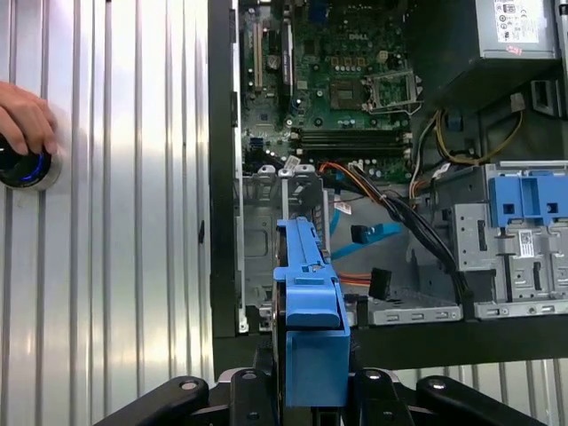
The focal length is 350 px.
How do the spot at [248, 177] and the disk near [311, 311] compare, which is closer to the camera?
The disk near [311, 311]
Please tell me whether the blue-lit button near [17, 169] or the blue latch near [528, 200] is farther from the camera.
The blue-lit button
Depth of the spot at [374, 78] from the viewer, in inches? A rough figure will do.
19 in
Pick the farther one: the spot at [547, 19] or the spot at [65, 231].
The spot at [65, 231]
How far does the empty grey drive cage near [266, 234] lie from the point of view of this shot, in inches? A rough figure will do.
18 in
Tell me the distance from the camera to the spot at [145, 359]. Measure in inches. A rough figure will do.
17 in
